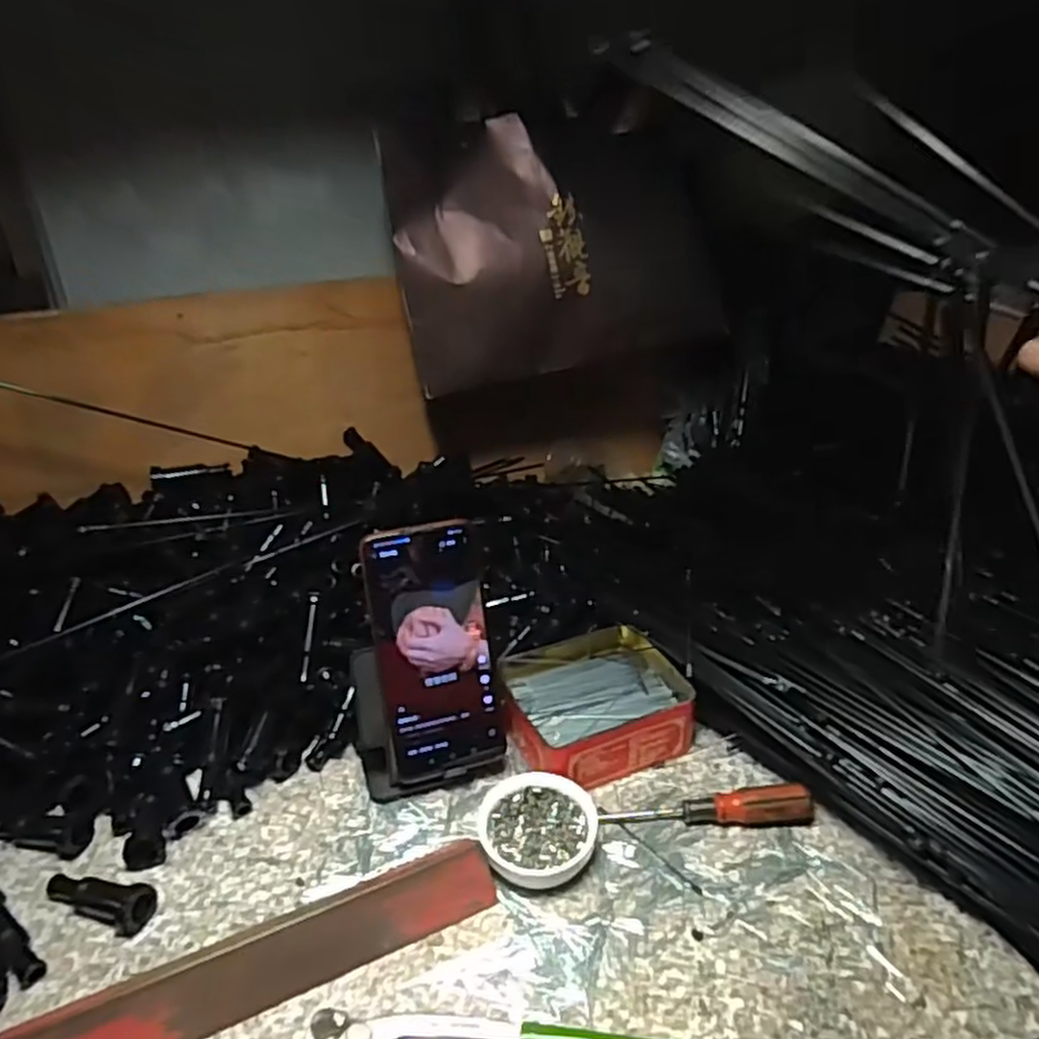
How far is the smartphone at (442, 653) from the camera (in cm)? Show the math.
Opposite edges: (401, 528), (439, 784)
Actual size parallel to the image plane: about 17.2 cm
Size in pixels = sqrt((439 - 401)^2 + (784 - 528)^2) = 259 px
Focal length: about 770 px
Depth = focal length * actual size / size in pixels = 770 * 17.2 / 259 = 51.1 cm
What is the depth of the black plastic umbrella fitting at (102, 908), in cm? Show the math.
Opposite edges: (46, 894), (157, 906)
Actual size parallel to the image plane: about 6.6 cm
Size in pixels = sqrt((157 - 46)^2 + (906 - 894)^2) = 112 px
Depth = focal length * actual size / size in pixels = 770 * 6.6 / 112 = 45.4 cm
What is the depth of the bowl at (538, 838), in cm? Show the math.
Opposite edges: (476, 829), (599, 829)
Actual size parallel to the image plane: about 7.7 cm
Size in pixels = 599 - 476 = 123 px
Depth = focal length * actual size / size in pixels = 770 * 7.7 / 123 = 48.2 cm
